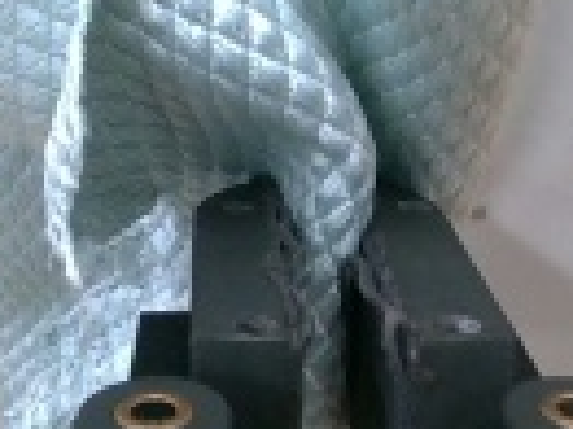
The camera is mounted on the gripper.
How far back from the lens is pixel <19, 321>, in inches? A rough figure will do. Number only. 4
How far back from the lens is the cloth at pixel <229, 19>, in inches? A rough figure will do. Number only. 3
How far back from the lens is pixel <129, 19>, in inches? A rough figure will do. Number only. 3
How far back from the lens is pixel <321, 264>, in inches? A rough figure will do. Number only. 4
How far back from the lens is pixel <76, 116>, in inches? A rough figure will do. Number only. 4
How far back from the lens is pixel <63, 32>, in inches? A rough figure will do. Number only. 3
